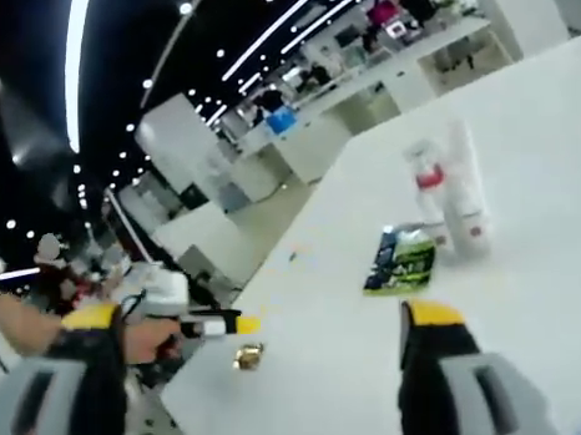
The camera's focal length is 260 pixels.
Q: What's the distance to the upright red-capped bottle located at <430, 192> from the camera position? Tell me briefly.
A: I'd say 1.0 ft.
Q: From this vantage point, how far off is the green-banded sachet located at <399, 259>? Tell me briefly.
A: Looks like 1.3 ft.
Q: Guess how far pixel <317, 74> is from the lens. Tell me briefly.
A: I'd say 15.8 ft.
Q: The tall pale container located at <465, 192> is how far from the gold sachet located at <248, 357>? Tell me briefly.
A: About 1.4 ft apart.
Q: Please tell me the depth of the tall pale container located at <465, 192> as seen from the camera. Tell me briefly.
A: About 0.9 ft.
Q: How far does the gold sachet located at <248, 357> lie from the point of view of this shot? Tell me briefly.
A: I'd say 1.4 ft.
Q: Looking at this photo, what's the depth of pixel <210, 207>? Tell me briefly.
A: Around 7.2 ft.
